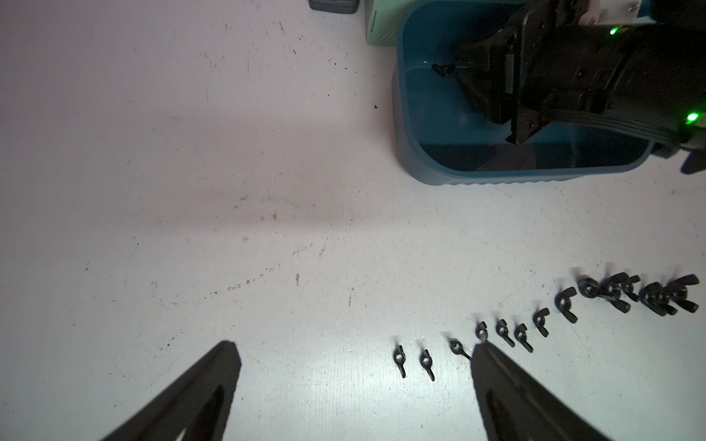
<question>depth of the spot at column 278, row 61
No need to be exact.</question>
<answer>The spot at column 278, row 61 sits about 27 cm away.</answer>
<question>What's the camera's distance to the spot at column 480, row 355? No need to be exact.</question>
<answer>It's 9 cm away.</answer>
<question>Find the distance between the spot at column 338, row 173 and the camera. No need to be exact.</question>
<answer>26 cm or so.</answer>
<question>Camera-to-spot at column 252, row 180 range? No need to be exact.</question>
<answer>It's about 25 cm away.</answer>
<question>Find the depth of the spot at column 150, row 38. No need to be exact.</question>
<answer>Somewhere near 26 cm.</answer>
